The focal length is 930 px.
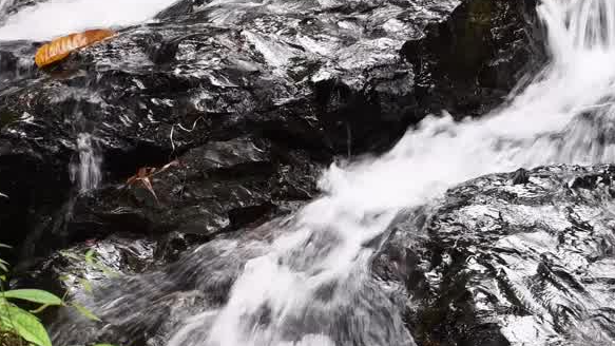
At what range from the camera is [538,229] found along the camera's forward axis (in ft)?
13.5

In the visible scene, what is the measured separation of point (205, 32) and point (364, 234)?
1988mm

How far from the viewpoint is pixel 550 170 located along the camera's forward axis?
470 centimetres

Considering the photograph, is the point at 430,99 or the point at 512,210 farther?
the point at 430,99

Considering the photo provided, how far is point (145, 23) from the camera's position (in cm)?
677

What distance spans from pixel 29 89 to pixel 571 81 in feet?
11.3

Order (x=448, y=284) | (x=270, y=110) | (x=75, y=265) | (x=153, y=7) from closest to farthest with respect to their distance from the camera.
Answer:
(x=448, y=284)
(x=75, y=265)
(x=270, y=110)
(x=153, y=7)

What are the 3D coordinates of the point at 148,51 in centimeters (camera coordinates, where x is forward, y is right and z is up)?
(585, -100, 76)

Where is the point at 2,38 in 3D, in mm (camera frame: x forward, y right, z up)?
(7544, -2457, 1086)

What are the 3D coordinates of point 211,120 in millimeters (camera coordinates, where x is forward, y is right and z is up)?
(5397, -554, 303)

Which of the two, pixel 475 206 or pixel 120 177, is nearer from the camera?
pixel 475 206

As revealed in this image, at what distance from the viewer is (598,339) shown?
334cm

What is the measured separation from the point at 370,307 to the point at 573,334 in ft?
2.78

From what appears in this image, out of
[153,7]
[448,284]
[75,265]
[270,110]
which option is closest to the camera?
[448,284]

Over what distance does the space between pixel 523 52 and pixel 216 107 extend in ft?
7.03

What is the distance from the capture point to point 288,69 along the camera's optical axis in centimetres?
561

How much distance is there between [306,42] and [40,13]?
3.20 m

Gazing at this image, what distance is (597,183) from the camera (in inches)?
179

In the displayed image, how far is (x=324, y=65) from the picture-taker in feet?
18.4

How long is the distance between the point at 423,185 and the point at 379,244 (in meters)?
0.92

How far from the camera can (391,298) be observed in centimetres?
386

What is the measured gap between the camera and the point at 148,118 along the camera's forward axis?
213 inches

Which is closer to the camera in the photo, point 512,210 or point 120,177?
point 512,210
